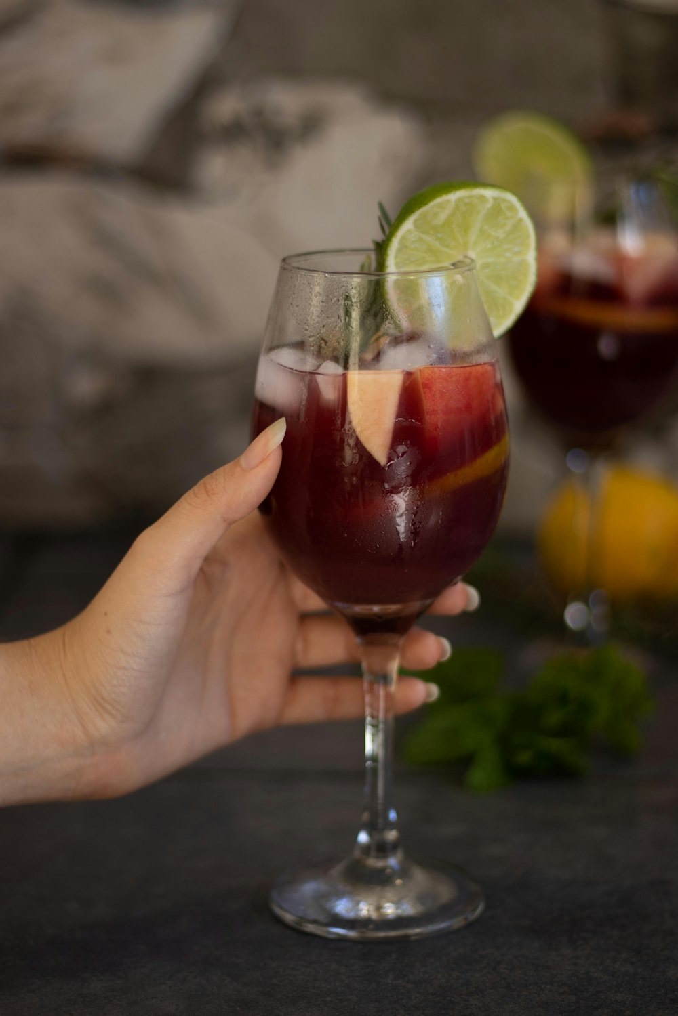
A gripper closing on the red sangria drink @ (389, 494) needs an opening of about 7 cm.
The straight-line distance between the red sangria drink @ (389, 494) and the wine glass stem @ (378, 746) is 10 cm.
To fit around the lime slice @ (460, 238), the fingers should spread 5 cm.
